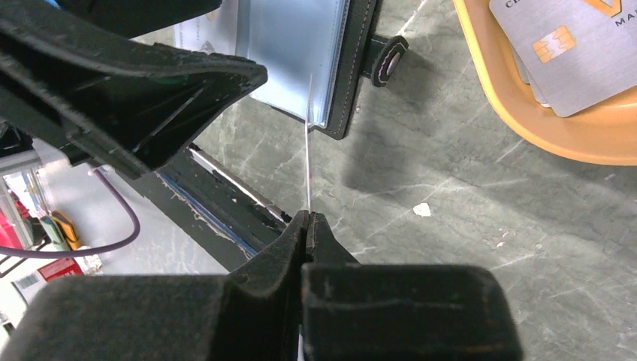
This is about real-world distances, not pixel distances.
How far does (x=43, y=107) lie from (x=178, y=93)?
0.159 feet

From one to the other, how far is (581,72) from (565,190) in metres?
0.053

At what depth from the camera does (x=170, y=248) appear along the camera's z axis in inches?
16.37

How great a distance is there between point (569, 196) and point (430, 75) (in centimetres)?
8.3

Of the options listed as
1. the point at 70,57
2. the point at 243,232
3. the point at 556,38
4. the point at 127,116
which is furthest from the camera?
the point at 243,232

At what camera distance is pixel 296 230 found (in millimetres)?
116

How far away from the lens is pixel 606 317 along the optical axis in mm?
154

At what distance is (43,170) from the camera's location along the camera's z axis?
0.654m

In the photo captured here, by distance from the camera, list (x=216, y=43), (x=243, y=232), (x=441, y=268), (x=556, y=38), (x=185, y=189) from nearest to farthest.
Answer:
1. (x=441, y=268)
2. (x=556, y=38)
3. (x=216, y=43)
4. (x=243, y=232)
5. (x=185, y=189)

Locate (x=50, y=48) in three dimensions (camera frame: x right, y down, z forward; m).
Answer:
(-0.072, -0.034, 0.085)

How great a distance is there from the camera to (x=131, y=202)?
43.7cm

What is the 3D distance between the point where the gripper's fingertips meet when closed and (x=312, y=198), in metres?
0.089

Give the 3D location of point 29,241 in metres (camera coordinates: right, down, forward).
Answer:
(-1.028, 0.216, 1.124)

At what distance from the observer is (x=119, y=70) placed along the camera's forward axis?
4.14 inches

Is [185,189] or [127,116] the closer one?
[127,116]

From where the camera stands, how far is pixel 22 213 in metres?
1.080

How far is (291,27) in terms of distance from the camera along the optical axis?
18.1cm

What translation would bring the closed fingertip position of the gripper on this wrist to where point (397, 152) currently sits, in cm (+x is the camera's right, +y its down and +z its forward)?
(4.7, -3.4, 3.5)

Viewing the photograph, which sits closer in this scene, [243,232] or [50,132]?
[50,132]

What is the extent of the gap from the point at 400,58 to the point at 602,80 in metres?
0.080

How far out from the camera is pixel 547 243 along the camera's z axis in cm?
15.6

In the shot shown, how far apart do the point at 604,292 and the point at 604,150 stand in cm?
9.1

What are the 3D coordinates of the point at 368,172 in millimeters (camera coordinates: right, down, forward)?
(27, -4, 201)

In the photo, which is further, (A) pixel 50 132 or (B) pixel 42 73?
(A) pixel 50 132

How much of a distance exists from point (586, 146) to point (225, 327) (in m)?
0.120

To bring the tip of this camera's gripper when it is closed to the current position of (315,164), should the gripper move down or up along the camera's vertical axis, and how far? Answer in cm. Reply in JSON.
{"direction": "up", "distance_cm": 2.9}

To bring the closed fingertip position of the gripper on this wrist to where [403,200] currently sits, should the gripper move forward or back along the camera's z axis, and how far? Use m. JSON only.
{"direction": "forward", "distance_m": 0.045}
